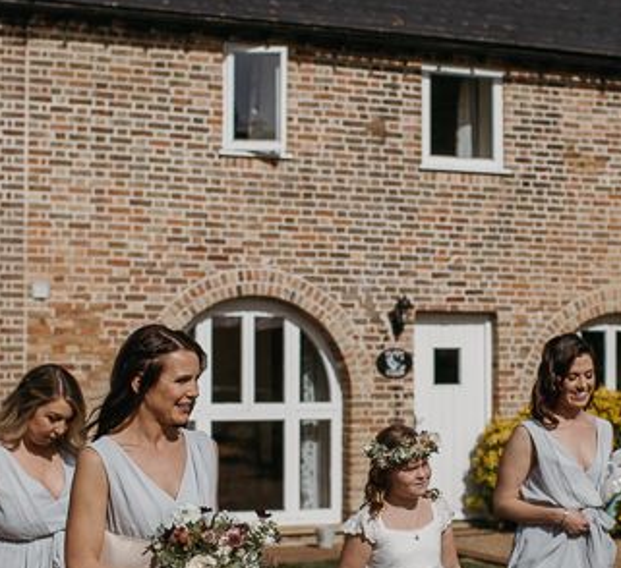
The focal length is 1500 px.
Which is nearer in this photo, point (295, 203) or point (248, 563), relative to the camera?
point (248, 563)

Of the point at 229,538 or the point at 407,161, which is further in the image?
the point at 407,161

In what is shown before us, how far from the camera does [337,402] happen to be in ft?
54.3

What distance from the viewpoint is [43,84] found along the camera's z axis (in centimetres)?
1540

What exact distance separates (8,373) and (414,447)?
377 inches

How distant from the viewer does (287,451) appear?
1647 cm

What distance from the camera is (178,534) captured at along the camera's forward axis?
4.50 m

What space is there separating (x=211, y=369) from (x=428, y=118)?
3785 mm

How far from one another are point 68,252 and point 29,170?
0.90m

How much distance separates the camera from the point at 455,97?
1740cm

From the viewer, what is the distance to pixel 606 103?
17711 mm

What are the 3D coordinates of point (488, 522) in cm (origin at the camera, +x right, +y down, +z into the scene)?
(204, 273, 1700)

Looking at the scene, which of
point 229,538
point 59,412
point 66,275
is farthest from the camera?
point 66,275

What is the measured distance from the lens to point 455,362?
672 inches

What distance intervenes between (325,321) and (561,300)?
2950 millimetres

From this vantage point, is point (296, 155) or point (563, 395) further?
point (296, 155)

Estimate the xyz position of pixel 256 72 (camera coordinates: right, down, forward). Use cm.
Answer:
(-59, -230, 1647)

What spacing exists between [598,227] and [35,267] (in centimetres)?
659

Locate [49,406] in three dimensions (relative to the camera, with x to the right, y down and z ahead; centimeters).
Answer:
(-111, 53, 641)

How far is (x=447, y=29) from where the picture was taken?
16895 millimetres

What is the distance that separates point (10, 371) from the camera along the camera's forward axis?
49.5 feet

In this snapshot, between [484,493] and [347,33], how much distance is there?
5348mm

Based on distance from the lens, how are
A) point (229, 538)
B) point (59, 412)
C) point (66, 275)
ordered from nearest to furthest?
point (229, 538) < point (59, 412) < point (66, 275)
